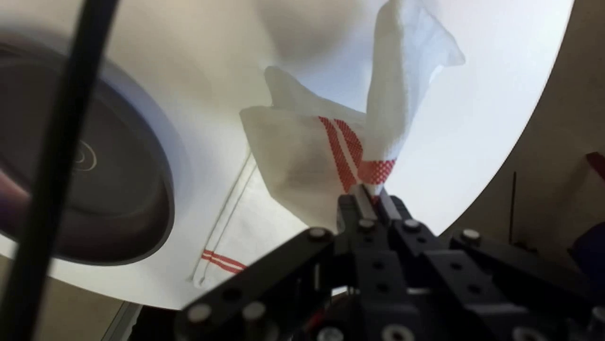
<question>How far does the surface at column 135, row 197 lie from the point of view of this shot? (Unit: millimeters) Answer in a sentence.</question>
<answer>The distance between the lens and the surface at column 135, row 197 is 465 mm.</answer>
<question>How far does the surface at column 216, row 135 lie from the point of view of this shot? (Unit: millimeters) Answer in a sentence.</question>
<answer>The distance between the lens and the surface at column 216, row 135 is 391 mm.</answer>
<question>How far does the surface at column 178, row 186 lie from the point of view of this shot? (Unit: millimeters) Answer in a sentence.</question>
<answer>The distance between the lens and the surface at column 178, row 186 is 439 mm.</answer>
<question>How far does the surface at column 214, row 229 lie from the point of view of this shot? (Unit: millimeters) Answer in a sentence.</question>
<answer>The distance between the lens and the surface at column 214, row 229 is 479 mm.</answer>
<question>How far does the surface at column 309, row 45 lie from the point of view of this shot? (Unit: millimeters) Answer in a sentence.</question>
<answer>The distance between the lens and the surface at column 309, row 45 is 324 mm.</answer>
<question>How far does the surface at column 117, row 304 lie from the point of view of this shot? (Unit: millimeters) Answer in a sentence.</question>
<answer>The distance between the lens and the surface at column 117, row 304 is 1691 mm.</answer>
